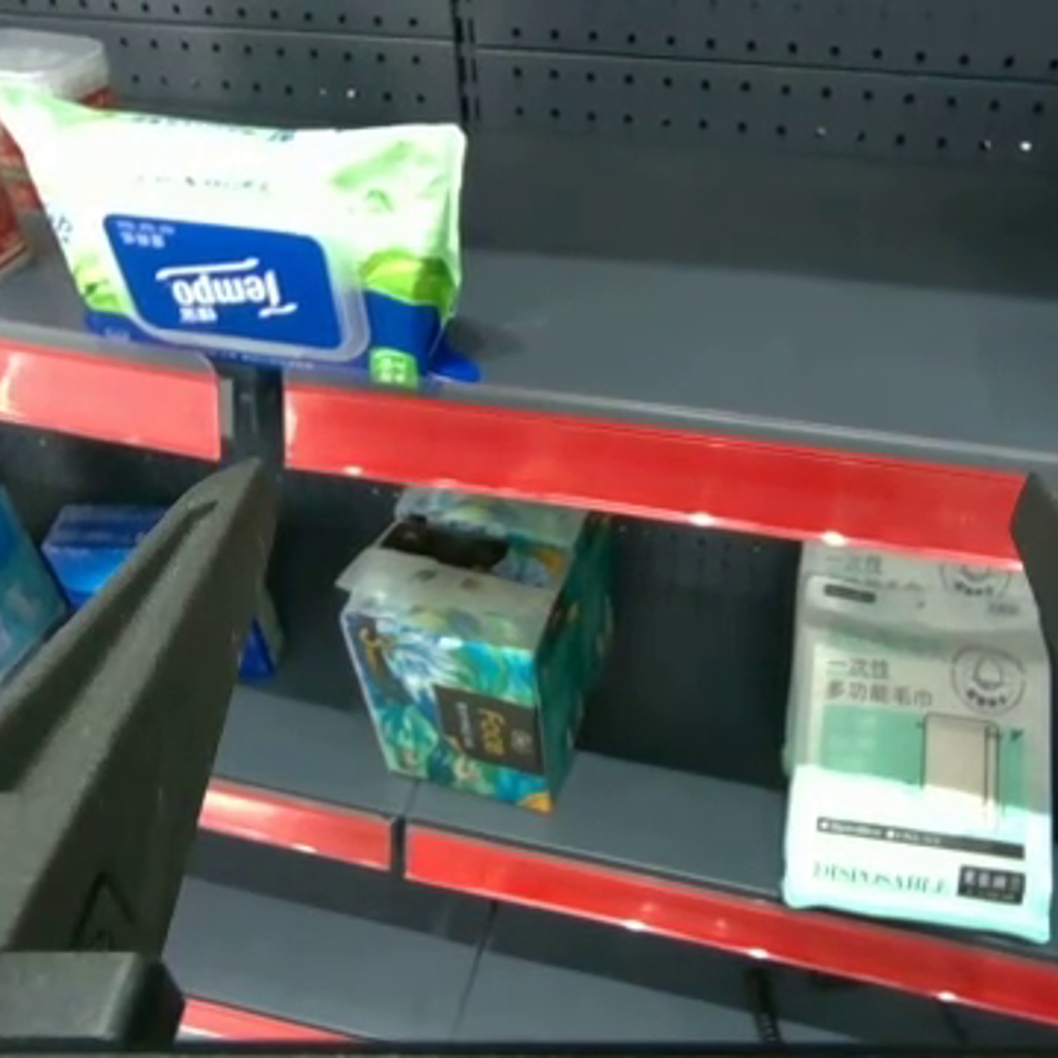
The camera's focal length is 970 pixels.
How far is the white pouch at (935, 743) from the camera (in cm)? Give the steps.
Physical size: about 16.8 cm
Edge pixels: (787, 736), (1051, 750)
Apparent size = sqrt((1051 - 787)^2 + (750 - 736)^2) = 264 px
Distance from the camera = focal length * physical size / apparent size = 970 * 16.8 / 264 = 61.7 cm
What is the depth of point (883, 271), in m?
0.484
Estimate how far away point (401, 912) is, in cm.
94.4
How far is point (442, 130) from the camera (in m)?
0.346
